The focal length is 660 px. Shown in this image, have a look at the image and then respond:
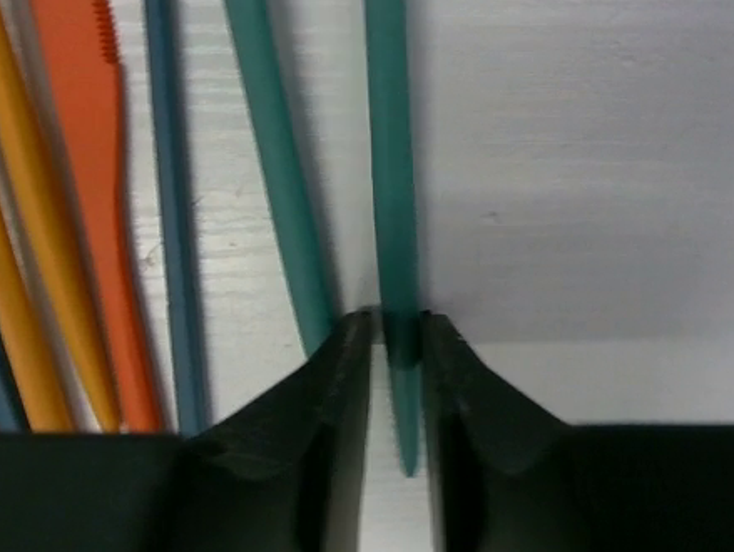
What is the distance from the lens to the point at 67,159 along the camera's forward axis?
13.3cm

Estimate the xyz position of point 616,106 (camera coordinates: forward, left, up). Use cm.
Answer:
(12.5, -4.9, 3.3)

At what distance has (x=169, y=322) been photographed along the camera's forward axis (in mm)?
148

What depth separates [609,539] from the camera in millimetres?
31

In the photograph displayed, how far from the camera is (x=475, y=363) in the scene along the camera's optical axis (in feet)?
0.357

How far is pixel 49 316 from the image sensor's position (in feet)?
0.499

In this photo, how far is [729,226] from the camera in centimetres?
13.5

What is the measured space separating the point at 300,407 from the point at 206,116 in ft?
0.216

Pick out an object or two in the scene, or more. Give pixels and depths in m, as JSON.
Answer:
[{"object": "teal fork", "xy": [258, 86], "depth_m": 0.121}, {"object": "teal spoon", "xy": [390, 86], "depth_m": 0.120}]

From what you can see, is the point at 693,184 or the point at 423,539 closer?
the point at 693,184

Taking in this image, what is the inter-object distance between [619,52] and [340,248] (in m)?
0.068

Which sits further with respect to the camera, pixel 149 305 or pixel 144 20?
pixel 149 305

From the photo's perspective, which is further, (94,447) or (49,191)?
(49,191)

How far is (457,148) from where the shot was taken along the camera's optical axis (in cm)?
13.0

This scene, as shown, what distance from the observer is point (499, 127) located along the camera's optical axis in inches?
5.02

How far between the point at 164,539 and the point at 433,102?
106 mm

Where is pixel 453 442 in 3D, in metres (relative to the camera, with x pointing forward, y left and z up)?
(0.079, -0.010, -0.020)

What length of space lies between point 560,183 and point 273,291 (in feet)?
0.216
